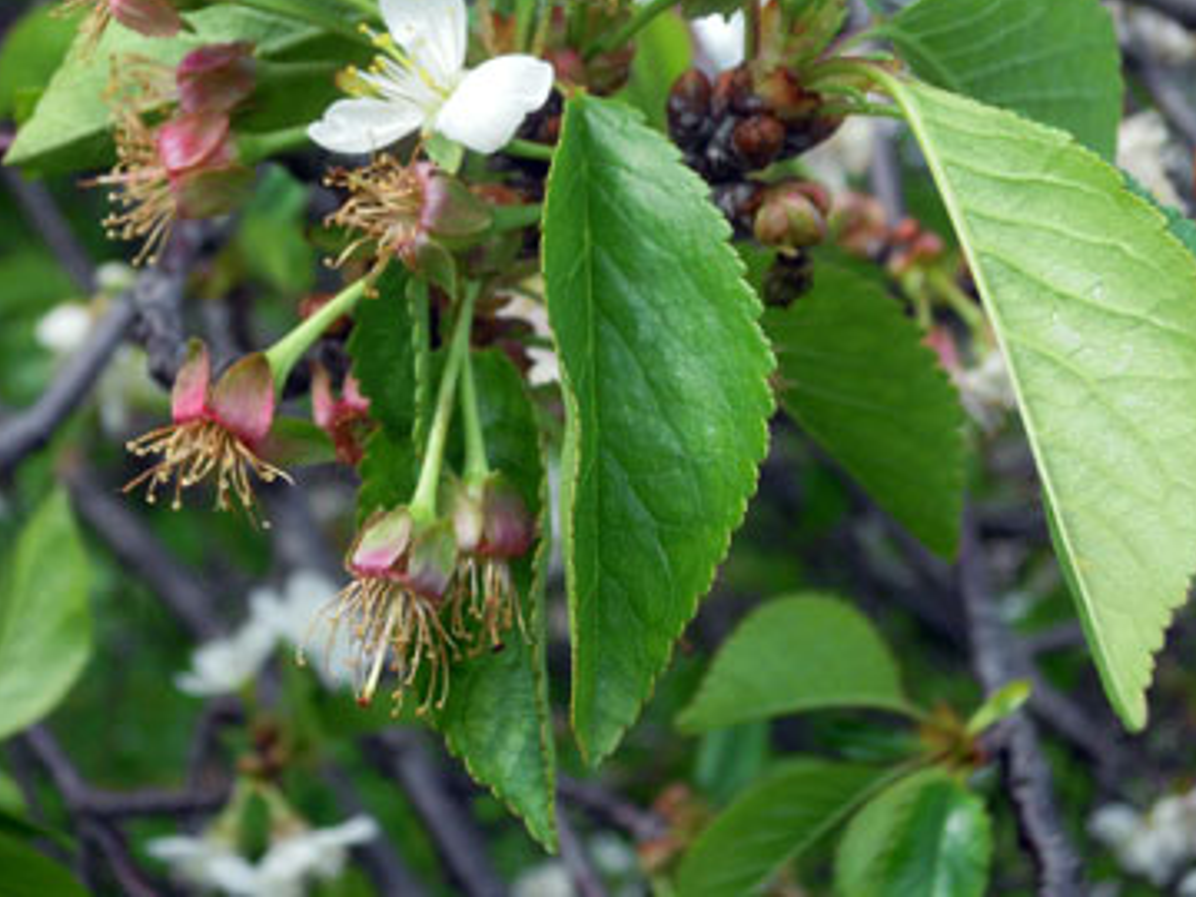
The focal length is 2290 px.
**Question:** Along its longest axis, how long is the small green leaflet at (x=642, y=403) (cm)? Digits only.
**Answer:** 5.4

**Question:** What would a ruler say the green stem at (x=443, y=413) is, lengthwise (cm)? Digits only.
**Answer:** 2.2

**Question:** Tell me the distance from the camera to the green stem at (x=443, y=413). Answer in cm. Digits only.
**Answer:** 20.9

